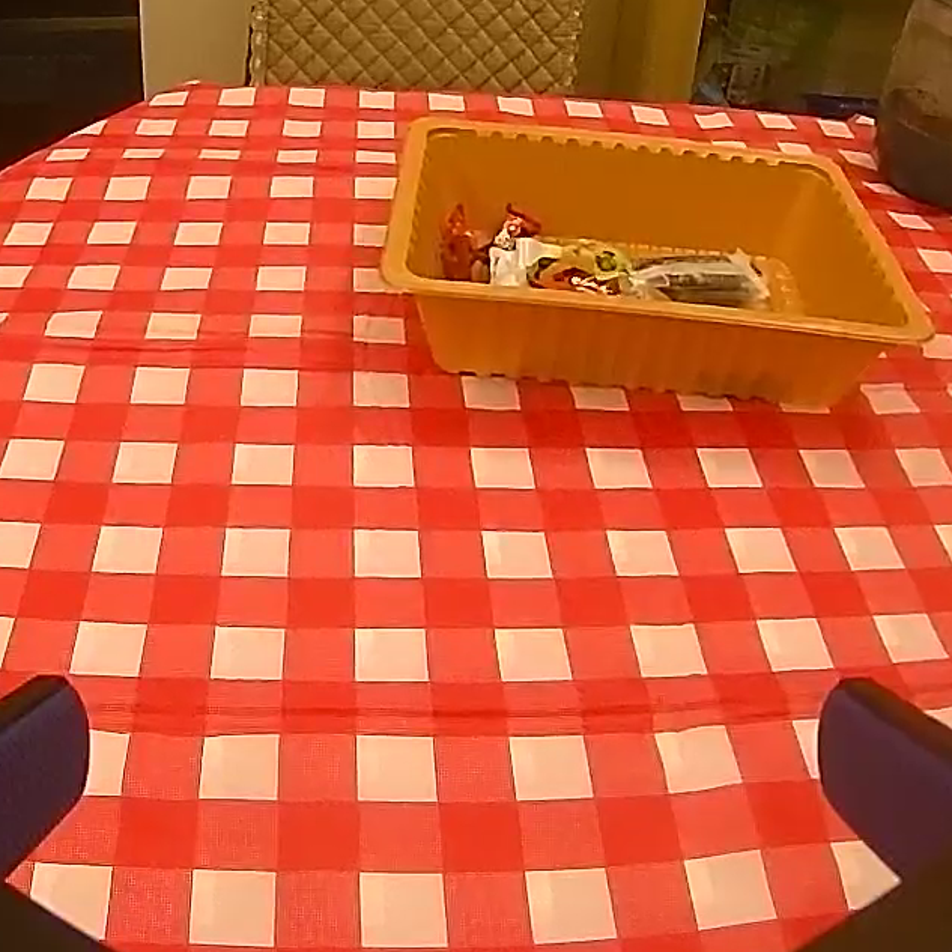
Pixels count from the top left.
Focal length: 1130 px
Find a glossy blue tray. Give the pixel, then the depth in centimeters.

Not visible

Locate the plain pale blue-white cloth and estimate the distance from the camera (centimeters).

Not in view

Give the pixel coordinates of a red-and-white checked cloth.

column 336, row 548

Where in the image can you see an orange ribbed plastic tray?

column 644, row 352

